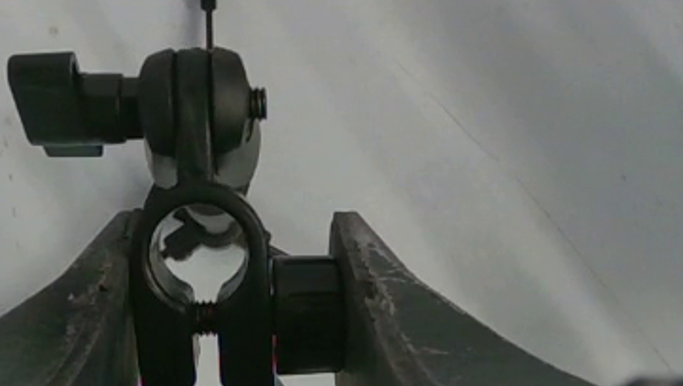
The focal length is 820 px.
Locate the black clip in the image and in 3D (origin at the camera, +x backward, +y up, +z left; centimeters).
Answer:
[241, 345], at (-12.0, -2.2, 1.5)

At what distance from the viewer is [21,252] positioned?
34.7 cm

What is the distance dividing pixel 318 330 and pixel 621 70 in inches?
12.53

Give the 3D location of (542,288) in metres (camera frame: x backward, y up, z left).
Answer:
(-0.378, -0.042, -0.088)

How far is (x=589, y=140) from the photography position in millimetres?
392

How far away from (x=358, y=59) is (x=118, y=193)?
0.418ft

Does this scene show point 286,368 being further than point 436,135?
No

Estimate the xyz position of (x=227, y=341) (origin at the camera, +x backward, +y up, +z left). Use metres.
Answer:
(-0.119, -0.021, 0.017)

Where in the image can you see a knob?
[52,80]

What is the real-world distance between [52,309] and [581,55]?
346 millimetres

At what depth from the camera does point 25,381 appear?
0.074 m

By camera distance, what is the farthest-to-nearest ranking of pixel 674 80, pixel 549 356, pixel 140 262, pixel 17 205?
1. pixel 674 80
2. pixel 549 356
3. pixel 17 205
4. pixel 140 262

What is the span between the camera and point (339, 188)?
1.221 ft

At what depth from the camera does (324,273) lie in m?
0.126

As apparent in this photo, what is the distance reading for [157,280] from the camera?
120 millimetres

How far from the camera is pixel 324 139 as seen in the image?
374mm

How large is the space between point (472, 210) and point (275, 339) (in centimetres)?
26.6

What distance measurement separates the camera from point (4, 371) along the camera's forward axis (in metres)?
0.077

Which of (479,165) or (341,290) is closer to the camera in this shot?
(341,290)
